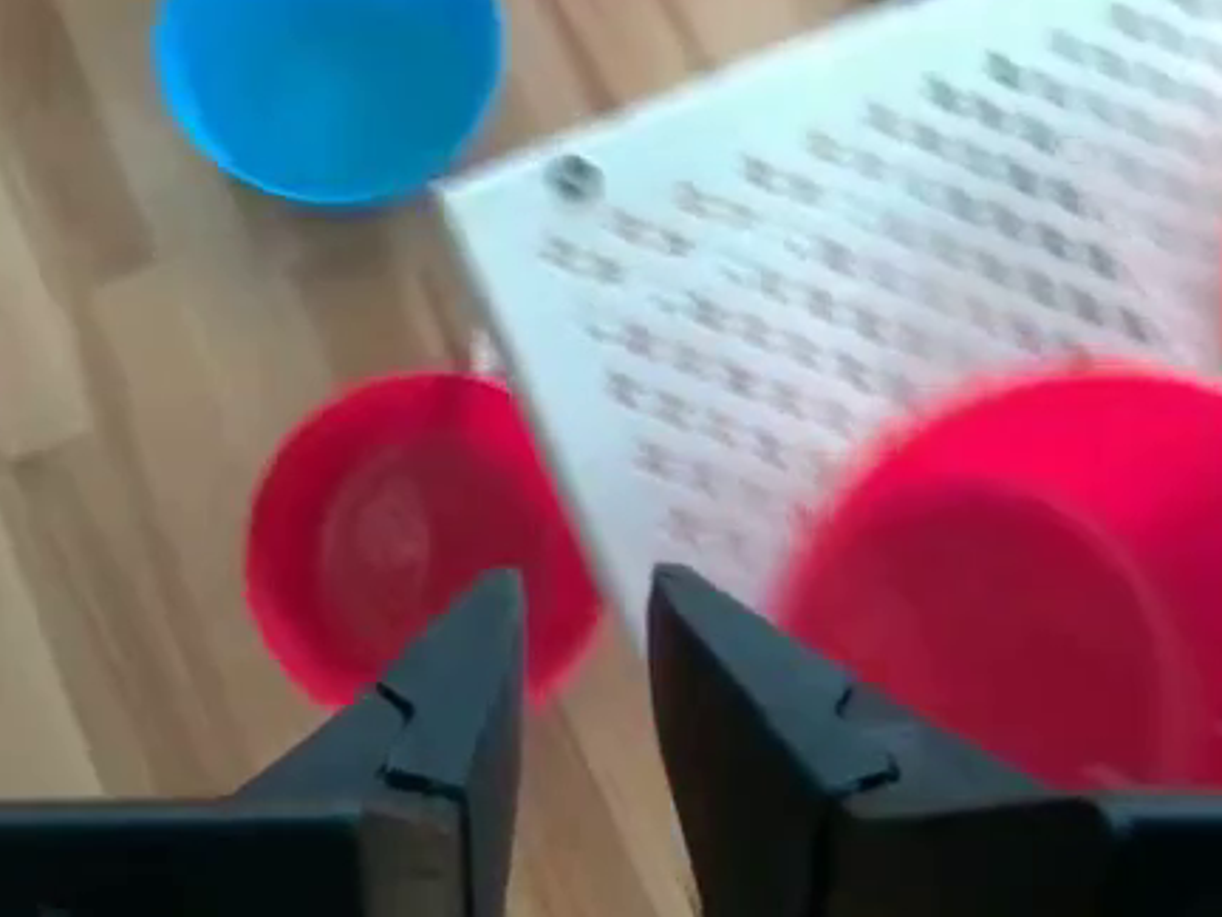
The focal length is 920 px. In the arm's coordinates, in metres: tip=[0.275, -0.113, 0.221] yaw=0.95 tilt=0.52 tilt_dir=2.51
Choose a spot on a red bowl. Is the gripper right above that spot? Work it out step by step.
Red bowl: pixel (1081, 573)
Going straight down, the gripper lands at: (529, 597)
Offset right in the image ≈ 0.106 m
Offset up in the image ≈ 0.005 m
Image right, in the arm's axes = (cos(yaw), sin(yaw)) = (cos(0.95), sin(0.95)) = (0.582, 0.813)
Image up, in the arm's axes = (-sin(yaw), cos(yaw)) = (-0.813, 0.582)
Move = offset right * image right + offset up * image up = 0.106 * (0.582, 0.813) + 0.005 * (-0.813, 0.582) = (0.058, 0.089) m
Target = tip + move = (0.275, -0.113) + (0.058, 0.089) = (0.333, -0.024) m
Length of the move = sqrt(0.058^2 + 0.089^2) = 0.106 m
Lined up (within 0.02 m)? 0.106 >= 0.02, so no
